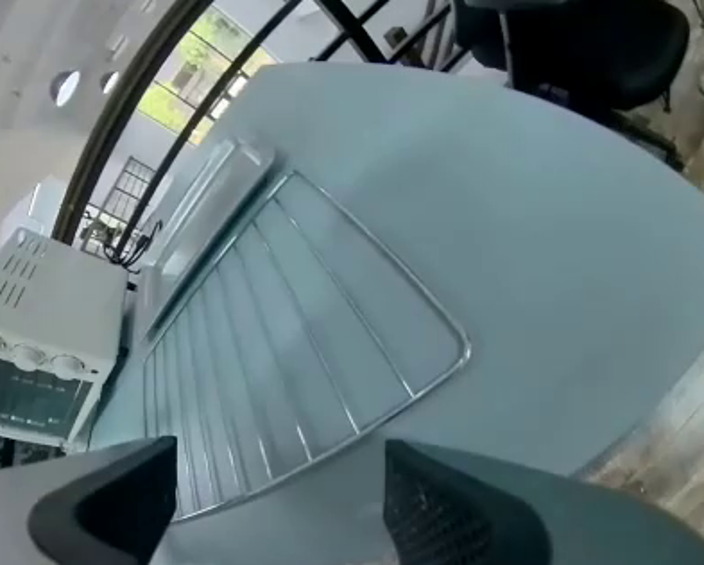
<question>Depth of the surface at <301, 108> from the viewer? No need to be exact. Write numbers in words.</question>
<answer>Two hundred eighty-seven millimetres</answer>
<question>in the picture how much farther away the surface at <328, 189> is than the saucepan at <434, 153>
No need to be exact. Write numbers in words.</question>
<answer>Can't see any saucepan</answer>
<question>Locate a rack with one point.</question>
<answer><294, 336></answer>
